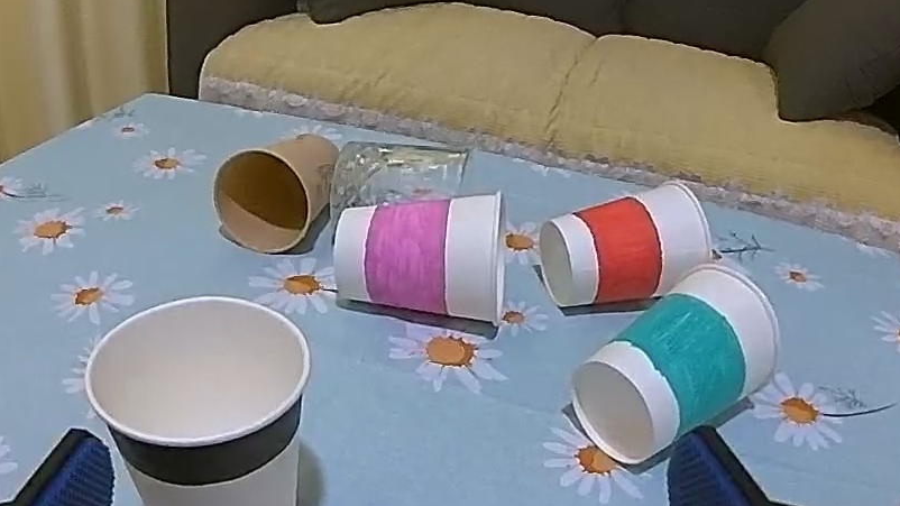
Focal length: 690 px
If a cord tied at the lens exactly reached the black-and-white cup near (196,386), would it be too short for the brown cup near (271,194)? Yes.
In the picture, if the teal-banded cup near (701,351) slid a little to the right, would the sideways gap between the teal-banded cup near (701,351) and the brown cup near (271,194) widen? Yes.
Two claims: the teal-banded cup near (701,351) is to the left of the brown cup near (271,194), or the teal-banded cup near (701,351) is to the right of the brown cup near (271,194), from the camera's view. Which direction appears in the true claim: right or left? Right.
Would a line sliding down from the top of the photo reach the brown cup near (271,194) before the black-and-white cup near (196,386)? Yes.
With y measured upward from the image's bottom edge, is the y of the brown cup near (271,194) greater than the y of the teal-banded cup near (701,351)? Yes.
